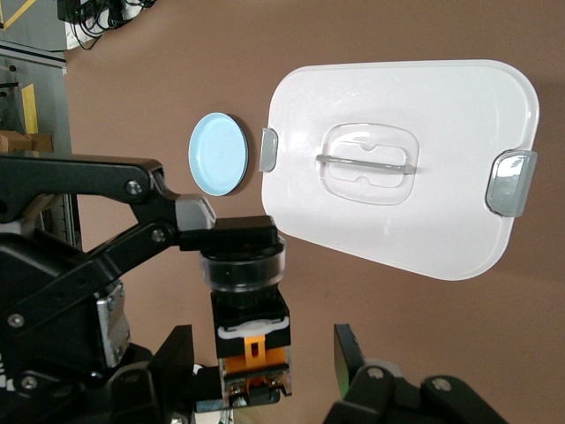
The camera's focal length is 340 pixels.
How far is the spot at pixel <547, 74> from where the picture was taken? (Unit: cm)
About 43.1 centimeters
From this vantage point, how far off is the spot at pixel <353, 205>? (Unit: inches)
About 17.2 inches
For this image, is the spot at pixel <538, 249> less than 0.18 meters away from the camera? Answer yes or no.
No
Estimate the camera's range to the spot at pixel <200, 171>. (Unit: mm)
About 805 millimeters
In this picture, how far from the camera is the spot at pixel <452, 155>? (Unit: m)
About 0.364 meters
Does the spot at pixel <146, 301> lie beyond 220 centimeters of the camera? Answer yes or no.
No
